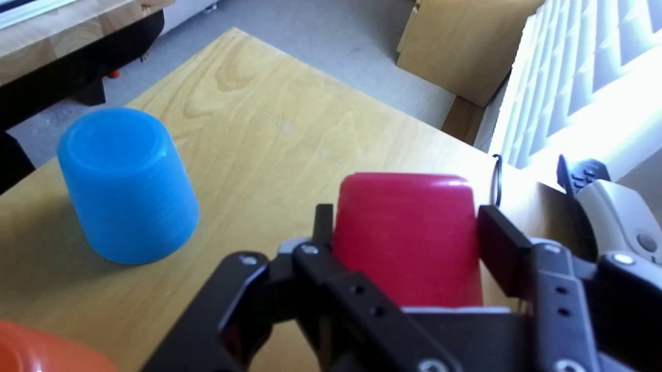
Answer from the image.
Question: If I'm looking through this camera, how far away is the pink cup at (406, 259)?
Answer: The image puts the pink cup at (406, 259) at a depth of 148 millimeters.

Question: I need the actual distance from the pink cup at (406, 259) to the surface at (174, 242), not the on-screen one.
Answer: The 3D distance between the pink cup at (406, 259) and the surface at (174, 242) comes to 179 millimeters.

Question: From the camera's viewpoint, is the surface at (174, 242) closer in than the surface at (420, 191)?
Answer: no

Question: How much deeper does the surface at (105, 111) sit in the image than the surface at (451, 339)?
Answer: The depth of the surface at (105, 111) minus the depth of the surface at (451, 339) comes out to 134 millimeters.

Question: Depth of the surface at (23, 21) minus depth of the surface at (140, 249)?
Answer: The difference in camera distance, the surface at (23, 21) minus the surface at (140, 249), is 158 millimeters.

